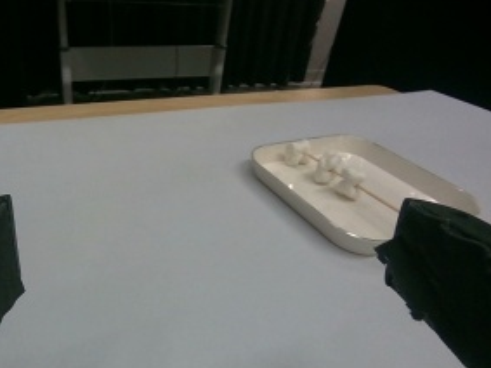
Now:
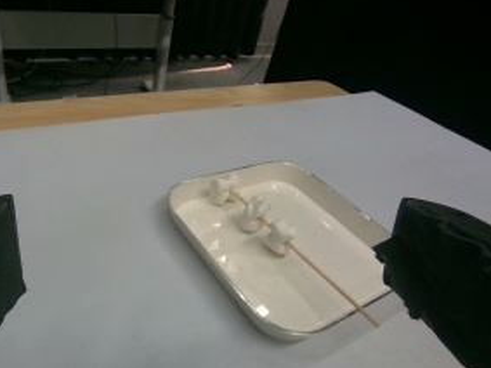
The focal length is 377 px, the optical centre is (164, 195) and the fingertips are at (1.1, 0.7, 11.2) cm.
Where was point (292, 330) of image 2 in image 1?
[371, 239]
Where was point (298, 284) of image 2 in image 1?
[371, 220]
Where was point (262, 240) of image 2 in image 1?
[335, 189]
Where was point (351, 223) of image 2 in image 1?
[417, 182]
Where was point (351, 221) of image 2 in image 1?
[417, 180]
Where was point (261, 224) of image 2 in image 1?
[333, 175]
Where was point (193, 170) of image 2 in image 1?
[268, 141]
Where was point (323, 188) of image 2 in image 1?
[387, 153]
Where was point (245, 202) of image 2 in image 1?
[317, 159]
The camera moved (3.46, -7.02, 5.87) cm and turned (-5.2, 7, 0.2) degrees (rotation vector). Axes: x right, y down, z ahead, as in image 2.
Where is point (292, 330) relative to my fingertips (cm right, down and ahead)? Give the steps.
In image 1: (371, 239)
Lens distortion: small
With the camera's turn undone = (371, 239) rotated by (5.2, -7, -0.2) degrees = (314, 202)
Parallax in y = 202 - 330 = -128 px
Pixels from centre = 202 - 195 = 7 px
Depth = (focal length · move down - pixels from centre · move ahead) / parallax = (377 · (-7.02) - 7 · 5.87) / (-128) = (-2646.54 - 41.09) / (-128) = -2687.63 / (-128) = 21.0 cm
Right of the camera = (x - centre x) · depth / focal length = (292 - 164) · 21.0 / 377 = 7.1 cm
Down from the camera = (y - centre y) · depth / focal length = (330 - 195) · 21.0 / 377 = 7.5 cm
From the fingertips = (right, down, depth) - fingertips = (7.1, 7.5, 21.0) - (1.1, 0.7, 11.2) = (6.0, 6.8, 9.8) cm
Between the fingers? no
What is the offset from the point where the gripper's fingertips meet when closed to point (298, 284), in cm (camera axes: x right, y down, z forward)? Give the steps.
In image 1: (371, 220)
Lens distortion: small
With the camera's turn undone = (371, 220) rotated by (5.2, -7, -0.2) degrees = (314, 185)
Parallax in y = 185 - 284 = -99 px
Pixels from centre = 185 - 195 = -10 px
Depth = (focal length · move down - pixels from centre · move ahead) / parallax = (377 · (-7.02) - (-10) · 5.87) / (-99) = (-2646.54 - (-58.7)) / (-99) = -2587.84 / (-99) = 26.1 cm
Right of the camera = (x - centre x) · depth / focal length = (298 - 164) · 26.1 / 377 = 9.3 cm
Down from the camera = (y - centre y) · depth / focal length = (284 - 195) · 26.1 / 377 = 6.2 cm
From the fingertips = (right, down, depth) - fingertips = (9.3, 6.2, 26.1) - (1.1, 0.7, 11.2) = (8.2, 5.5, 14.9) cm
Between the fingers? no
